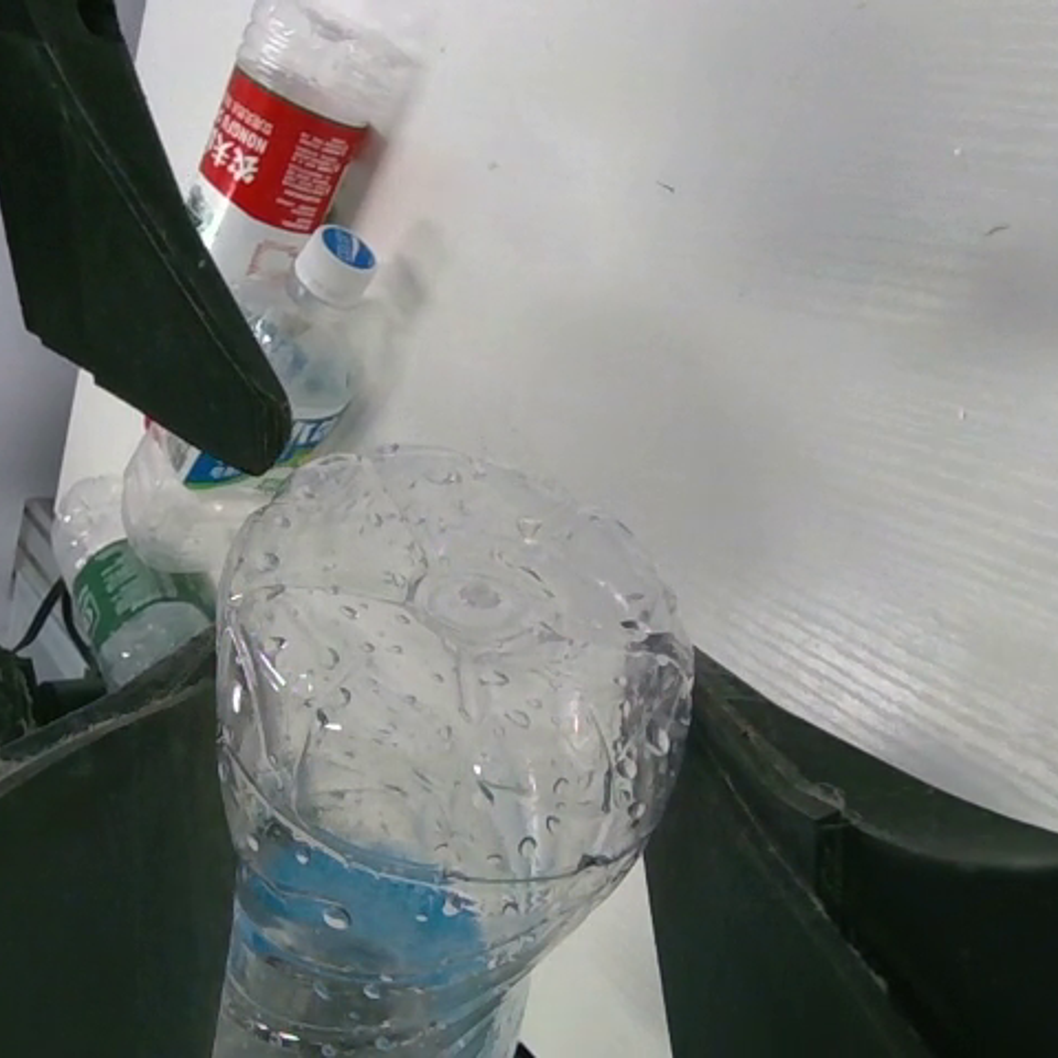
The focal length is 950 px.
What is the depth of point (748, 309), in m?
0.288
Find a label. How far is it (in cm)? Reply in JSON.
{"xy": [278, 153], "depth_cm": 41.4}
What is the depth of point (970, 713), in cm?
23.6
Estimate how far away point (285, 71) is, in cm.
40.3
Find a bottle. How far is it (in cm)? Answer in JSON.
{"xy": [142, 607], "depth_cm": 50.1}
